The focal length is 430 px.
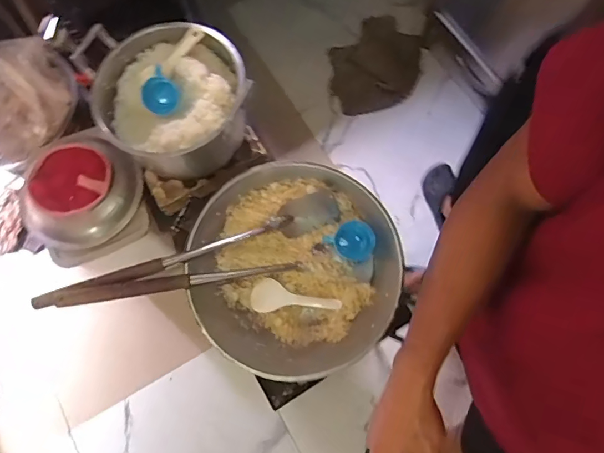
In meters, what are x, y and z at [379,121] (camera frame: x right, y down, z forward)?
(0.321, -0.437, 1.790)

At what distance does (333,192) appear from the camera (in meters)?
0.90

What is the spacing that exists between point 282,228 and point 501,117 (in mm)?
803

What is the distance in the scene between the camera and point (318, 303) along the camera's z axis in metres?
0.90

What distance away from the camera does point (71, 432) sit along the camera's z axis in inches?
54.12

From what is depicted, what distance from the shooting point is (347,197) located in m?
0.90

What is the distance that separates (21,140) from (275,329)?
0.97 metres

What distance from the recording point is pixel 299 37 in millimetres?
2184

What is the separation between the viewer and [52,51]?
4.102 ft

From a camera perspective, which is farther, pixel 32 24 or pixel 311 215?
pixel 32 24

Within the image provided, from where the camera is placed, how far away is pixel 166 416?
4.452 ft

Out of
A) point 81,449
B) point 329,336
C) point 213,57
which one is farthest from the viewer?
point 81,449

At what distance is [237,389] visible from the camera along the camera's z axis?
140.1 centimetres

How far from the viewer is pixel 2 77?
1.22 m

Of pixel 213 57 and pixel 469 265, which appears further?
pixel 213 57

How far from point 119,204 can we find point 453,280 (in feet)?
2.75

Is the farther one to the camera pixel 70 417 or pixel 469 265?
pixel 70 417

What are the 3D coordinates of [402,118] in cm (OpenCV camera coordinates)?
(41.9, -45.2, 180.0)

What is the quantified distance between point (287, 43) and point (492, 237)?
204.0 cm

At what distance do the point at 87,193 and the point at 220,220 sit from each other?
36.4 centimetres

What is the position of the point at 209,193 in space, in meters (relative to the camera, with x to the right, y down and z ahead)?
(-0.229, -0.083, 1.052)

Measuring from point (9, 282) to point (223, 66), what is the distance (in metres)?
1.21

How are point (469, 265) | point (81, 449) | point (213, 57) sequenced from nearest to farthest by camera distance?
point (469, 265), point (213, 57), point (81, 449)
